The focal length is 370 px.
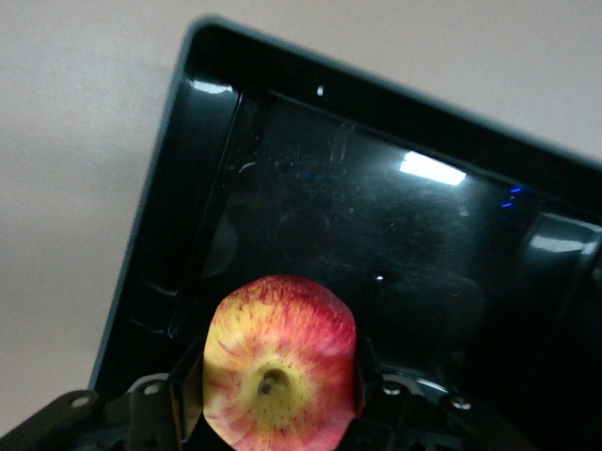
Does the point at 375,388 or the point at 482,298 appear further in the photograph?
the point at 482,298

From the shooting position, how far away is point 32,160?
0.951 ft

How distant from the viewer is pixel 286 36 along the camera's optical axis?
26.7 cm

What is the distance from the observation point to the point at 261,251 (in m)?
0.293

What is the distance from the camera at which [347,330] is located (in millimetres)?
141

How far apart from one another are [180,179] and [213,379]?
0.132 metres

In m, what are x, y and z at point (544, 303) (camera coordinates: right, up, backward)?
(0.195, -0.061, -0.294)

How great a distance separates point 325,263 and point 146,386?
19.1cm

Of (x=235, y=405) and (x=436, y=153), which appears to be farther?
(x=436, y=153)

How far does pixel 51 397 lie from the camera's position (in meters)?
0.328

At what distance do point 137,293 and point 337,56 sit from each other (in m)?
0.214

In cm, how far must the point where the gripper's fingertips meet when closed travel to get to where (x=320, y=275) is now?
13.5

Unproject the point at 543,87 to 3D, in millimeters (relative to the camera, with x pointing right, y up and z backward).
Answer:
(176, 104, -266)

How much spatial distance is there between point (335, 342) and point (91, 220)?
251mm

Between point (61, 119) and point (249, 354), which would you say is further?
point (61, 119)

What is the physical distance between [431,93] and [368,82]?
115 millimetres

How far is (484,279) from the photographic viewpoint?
0.292 m

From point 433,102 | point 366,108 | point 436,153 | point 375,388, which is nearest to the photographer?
point 375,388

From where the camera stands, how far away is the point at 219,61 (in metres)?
0.213

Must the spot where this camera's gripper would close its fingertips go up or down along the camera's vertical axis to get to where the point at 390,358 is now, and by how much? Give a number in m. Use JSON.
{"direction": "down", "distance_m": 0.047}

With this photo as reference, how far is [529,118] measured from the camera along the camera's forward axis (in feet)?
0.886

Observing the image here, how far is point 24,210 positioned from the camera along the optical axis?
0.977 feet

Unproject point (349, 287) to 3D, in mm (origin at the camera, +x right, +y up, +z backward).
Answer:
(37, -47, -296)

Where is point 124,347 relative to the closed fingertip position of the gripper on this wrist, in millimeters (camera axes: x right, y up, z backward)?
(-103, -12, -65)

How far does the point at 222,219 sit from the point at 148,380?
0.177 meters

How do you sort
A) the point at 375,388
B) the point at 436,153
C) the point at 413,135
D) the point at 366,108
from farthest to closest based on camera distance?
the point at 436,153, the point at 413,135, the point at 366,108, the point at 375,388

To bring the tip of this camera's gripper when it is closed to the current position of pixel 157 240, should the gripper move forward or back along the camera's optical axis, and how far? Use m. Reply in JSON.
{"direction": "forward", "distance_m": 0.058}
